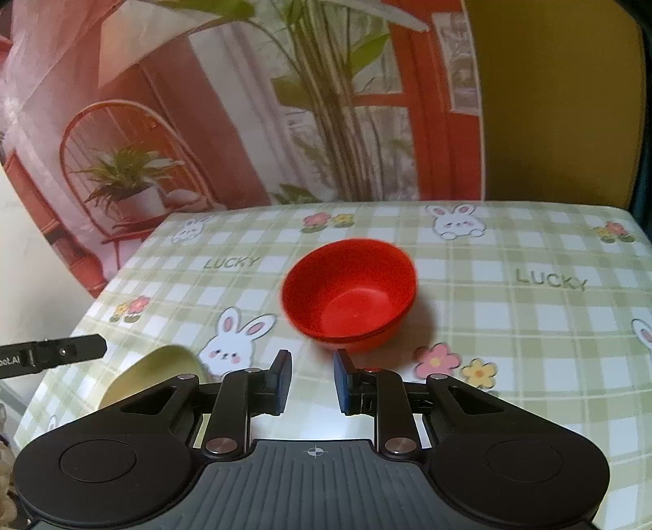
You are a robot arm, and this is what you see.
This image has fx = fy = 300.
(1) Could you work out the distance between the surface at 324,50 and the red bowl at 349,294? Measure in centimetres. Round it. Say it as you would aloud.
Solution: thirty-four centimetres
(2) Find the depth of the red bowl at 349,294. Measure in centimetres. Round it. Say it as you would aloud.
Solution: thirty-one centimetres
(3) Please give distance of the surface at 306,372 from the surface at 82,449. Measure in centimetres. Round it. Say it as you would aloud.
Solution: twenty-four centimetres
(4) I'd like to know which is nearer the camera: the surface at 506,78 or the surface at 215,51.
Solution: the surface at 506,78
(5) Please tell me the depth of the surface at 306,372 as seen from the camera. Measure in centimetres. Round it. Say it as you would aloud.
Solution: twenty-eight centimetres
